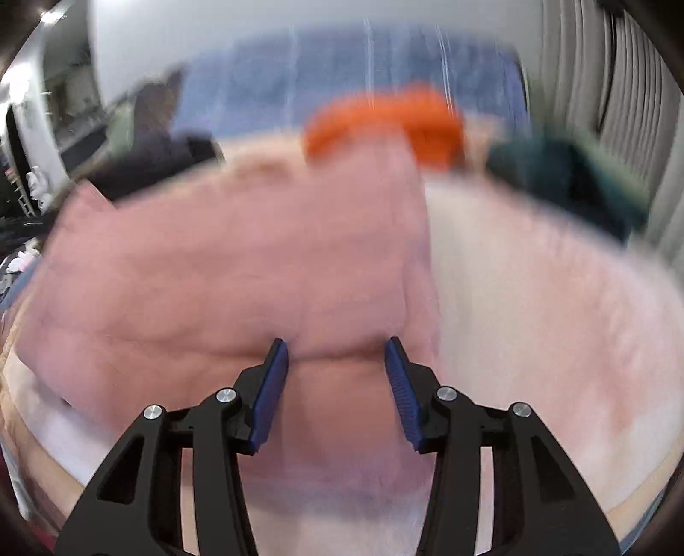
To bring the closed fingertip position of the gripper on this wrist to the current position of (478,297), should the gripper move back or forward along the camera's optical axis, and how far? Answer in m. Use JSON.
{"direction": "forward", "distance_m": 0.070}

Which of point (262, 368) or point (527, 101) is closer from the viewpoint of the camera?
point (262, 368)

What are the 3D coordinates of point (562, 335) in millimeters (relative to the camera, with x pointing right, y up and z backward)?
(185, -46, -155)

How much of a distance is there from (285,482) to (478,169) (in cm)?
63.8

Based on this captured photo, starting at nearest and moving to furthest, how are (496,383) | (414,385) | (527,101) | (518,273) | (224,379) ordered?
1. (414,385)
2. (224,379)
3. (496,383)
4. (518,273)
5. (527,101)

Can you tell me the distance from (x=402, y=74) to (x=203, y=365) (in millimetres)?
1139

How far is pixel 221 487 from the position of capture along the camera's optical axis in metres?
0.041

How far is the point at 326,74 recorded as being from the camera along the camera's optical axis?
2.698 ft

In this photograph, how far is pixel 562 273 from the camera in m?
0.198

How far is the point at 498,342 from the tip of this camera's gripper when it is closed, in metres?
0.127

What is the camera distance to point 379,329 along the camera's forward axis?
0.130 metres

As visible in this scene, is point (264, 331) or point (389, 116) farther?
point (389, 116)

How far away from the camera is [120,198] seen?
0.364 metres

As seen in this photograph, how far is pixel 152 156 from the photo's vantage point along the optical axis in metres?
0.380

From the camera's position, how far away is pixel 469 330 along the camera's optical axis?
0.596ft

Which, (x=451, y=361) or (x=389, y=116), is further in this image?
(x=389, y=116)

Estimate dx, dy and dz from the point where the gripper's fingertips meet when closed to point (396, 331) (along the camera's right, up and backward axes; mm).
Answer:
(28, 10, -1)

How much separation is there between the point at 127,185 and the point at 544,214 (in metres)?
0.697

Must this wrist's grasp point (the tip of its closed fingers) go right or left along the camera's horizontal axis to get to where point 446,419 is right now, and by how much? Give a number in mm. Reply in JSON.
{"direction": "right", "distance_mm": 32}

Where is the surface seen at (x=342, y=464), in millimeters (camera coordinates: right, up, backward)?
(1, -76, -89)

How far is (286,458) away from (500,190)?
17.09 inches

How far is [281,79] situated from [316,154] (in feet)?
2.732

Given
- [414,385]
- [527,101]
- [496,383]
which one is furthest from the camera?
[527,101]

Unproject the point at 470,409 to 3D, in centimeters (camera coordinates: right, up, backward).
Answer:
(4.1, -4.0, -6.8)

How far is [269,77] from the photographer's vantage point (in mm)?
838

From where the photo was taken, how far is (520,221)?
268 millimetres
